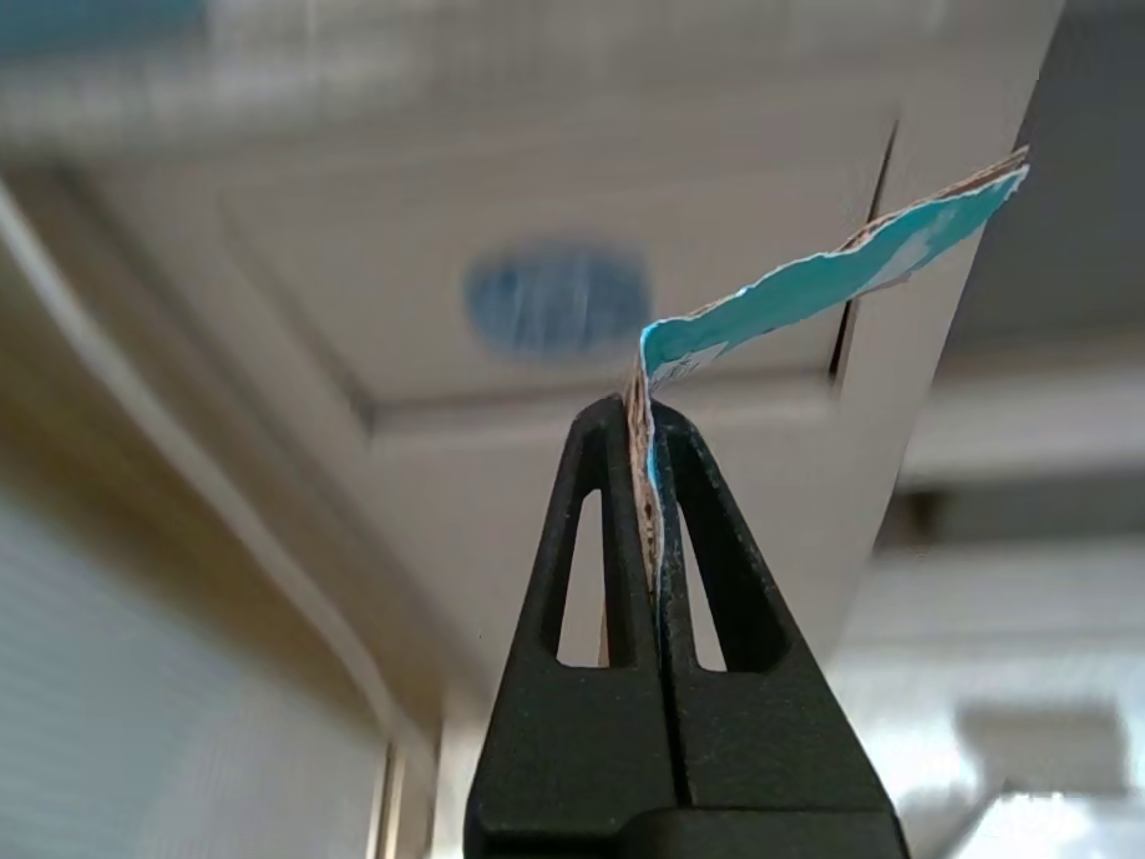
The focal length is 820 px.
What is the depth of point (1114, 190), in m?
0.488
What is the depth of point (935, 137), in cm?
33.6
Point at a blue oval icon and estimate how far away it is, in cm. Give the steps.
Location: (557, 294)
Edge pixels: (466, 299), (649, 299)
Apparent size = 649 - 466 = 183 px
True size ≈ 9.6 cm
Distance from the camera = focal length × true size / apparent size = 820 × 9.6 / 183 = 43.0 cm
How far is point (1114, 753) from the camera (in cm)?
86.1
